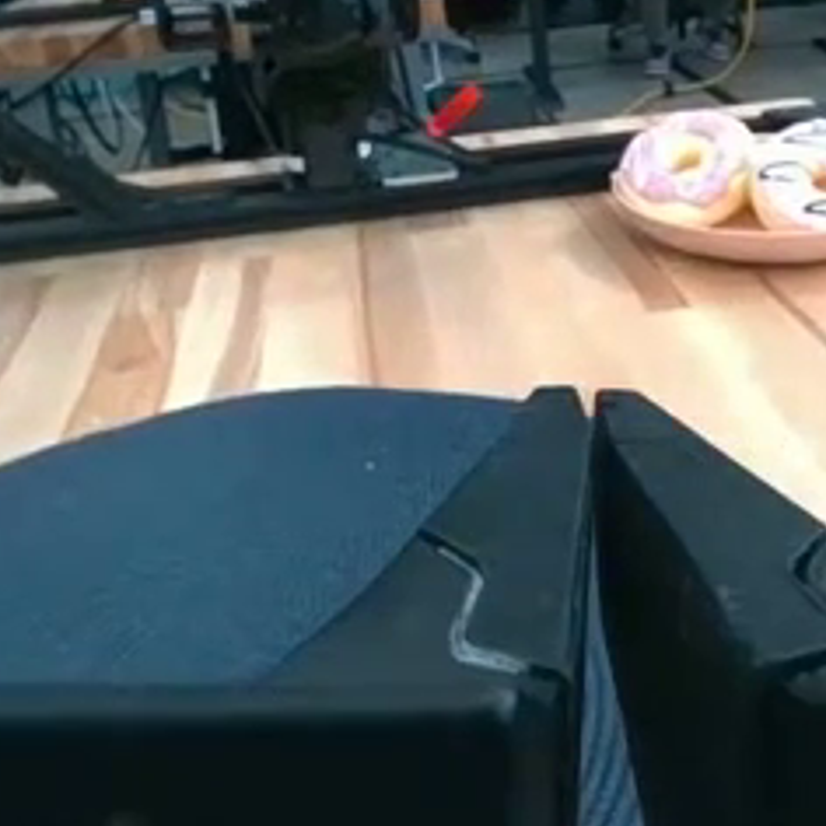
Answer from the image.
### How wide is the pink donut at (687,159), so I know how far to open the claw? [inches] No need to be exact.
It's about 3 inches across.

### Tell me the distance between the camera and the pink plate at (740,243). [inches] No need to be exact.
Roughly 24 inches from the viewpoint.

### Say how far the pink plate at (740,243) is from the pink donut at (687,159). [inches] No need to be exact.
That's roughly 3 inches.

